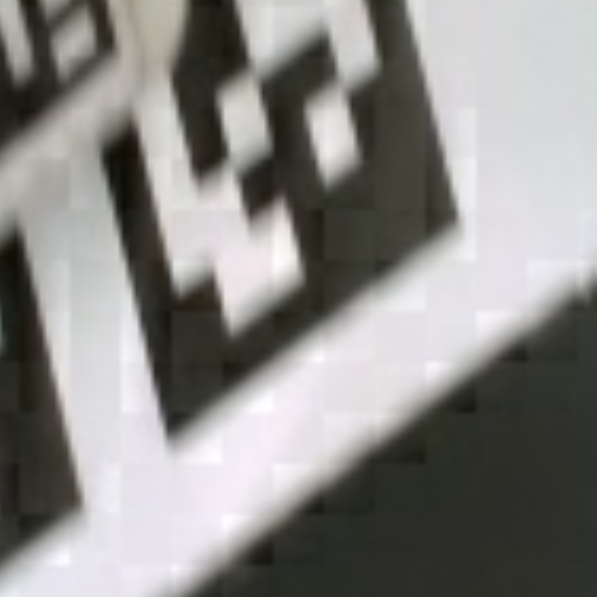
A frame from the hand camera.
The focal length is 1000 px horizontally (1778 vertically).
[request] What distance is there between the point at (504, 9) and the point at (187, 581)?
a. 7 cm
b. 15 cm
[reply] a. 7 cm
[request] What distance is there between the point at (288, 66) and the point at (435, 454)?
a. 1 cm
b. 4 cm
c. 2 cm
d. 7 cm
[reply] b. 4 cm
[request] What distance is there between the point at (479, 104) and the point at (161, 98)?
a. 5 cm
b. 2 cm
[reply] a. 5 cm
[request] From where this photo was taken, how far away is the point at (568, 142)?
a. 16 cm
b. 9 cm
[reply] a. 16 cm
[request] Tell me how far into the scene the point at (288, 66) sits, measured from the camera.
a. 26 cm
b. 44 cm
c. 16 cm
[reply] c. 16 cm
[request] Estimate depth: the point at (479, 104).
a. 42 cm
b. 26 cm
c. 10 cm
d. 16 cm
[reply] d. 16 cm
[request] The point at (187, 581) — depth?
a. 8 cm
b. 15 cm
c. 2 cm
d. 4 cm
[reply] b. 15 cm
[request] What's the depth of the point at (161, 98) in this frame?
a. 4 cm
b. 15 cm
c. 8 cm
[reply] b. 15 cm
